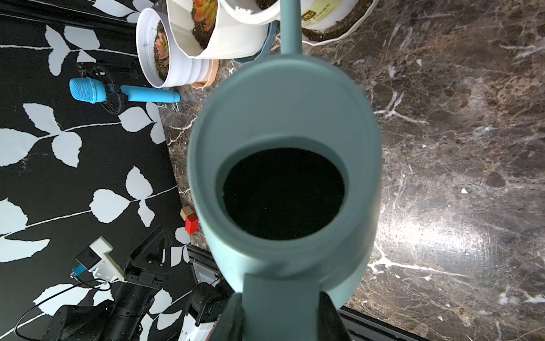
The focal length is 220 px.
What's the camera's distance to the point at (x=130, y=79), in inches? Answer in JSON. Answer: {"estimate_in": 23.6}
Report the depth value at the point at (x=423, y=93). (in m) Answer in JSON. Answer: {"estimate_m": 0.270}
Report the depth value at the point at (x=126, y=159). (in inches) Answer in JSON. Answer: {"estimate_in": 28.4}
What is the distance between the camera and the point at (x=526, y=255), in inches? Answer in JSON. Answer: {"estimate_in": 9.4}
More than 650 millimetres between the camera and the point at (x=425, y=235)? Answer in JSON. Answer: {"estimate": false}
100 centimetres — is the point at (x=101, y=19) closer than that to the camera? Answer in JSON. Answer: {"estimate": true}
